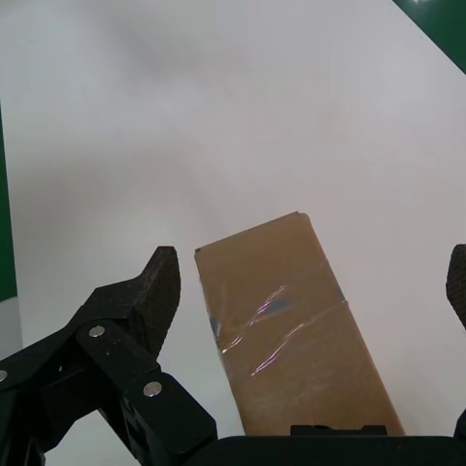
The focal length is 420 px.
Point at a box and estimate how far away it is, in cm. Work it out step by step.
Location: (305, 381)
Edges: (225, 370), (354, 321)
Size in pixels = √((354 − 225)² + (370 − 321)²) = 138 px
Real size ≈ 5.3 cm
Depth = focal length × real size ÷ size in pixels = 420 × 5.3 ÷ 138 = 16.1 cm
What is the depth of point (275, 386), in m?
0.15
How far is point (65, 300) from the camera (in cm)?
44.3
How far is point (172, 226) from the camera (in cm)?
47.4
